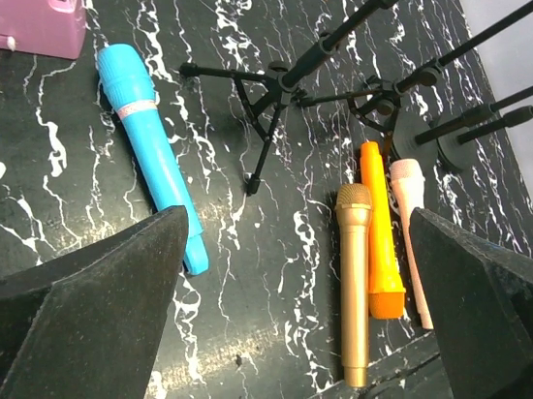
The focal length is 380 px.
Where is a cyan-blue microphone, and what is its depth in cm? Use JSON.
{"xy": [128, 84], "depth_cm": 35.6}
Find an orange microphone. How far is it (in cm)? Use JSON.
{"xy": [386, 290], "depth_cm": 45.3}
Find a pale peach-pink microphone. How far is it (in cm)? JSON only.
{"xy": [408, 178], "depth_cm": 53.5}
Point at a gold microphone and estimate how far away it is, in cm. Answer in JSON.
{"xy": [354, 202], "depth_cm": 46.6}
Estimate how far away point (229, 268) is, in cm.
40.2
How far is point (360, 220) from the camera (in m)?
0.463
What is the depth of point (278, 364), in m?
0.401
